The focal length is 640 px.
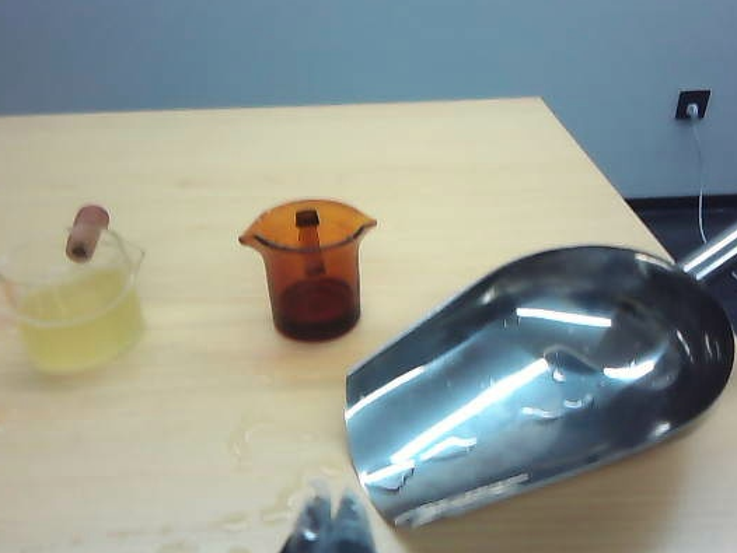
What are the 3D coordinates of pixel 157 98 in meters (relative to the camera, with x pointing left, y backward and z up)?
(0.563, -1.724, 0.476)

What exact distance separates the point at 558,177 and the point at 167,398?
1.157ft

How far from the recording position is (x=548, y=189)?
50.0 cm

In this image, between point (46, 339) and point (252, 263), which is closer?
point (46, 339)

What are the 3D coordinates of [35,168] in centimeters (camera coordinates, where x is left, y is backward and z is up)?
(28.8, -56.5, 9.4)

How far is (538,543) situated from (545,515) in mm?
14

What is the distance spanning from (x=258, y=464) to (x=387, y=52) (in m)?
1.56

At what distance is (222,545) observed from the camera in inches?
9.78

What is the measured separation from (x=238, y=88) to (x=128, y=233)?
4.431ft

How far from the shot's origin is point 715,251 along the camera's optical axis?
11.89 inches

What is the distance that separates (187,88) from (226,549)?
5.381 feet

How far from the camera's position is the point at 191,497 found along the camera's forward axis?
268 mm

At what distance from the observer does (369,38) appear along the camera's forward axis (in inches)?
65.29

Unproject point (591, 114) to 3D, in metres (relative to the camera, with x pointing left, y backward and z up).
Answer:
(-0.653, -1.832, 0.475)

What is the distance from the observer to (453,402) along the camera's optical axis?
0.922 feet

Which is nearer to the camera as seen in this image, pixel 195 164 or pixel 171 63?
pixel 195 164

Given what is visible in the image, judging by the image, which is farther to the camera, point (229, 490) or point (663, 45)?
point (663, 45)

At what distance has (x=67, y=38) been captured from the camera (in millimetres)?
1623

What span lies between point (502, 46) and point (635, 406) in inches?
63.41

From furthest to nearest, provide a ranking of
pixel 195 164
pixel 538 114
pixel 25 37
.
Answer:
pixel 25 37 > pixel 538 114 > pixel 195 164

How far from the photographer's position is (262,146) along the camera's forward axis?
23.40 inches

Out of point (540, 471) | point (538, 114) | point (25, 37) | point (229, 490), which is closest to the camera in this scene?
point (540, 471)

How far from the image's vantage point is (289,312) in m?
0.34
